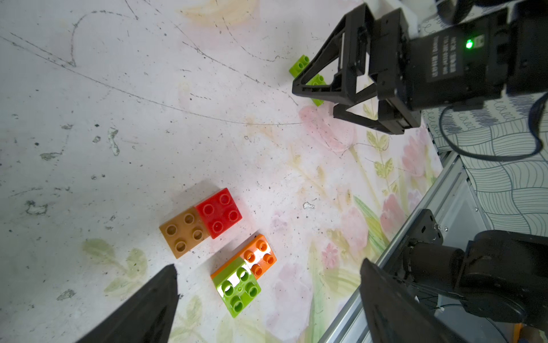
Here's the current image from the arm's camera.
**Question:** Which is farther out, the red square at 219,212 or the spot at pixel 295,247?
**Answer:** spot at pixel 295,247

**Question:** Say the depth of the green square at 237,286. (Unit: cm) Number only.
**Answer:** 17.3

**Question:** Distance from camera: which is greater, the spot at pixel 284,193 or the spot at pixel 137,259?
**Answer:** spot at pixel 284,193

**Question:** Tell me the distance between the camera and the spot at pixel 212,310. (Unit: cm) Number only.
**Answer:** 18.7

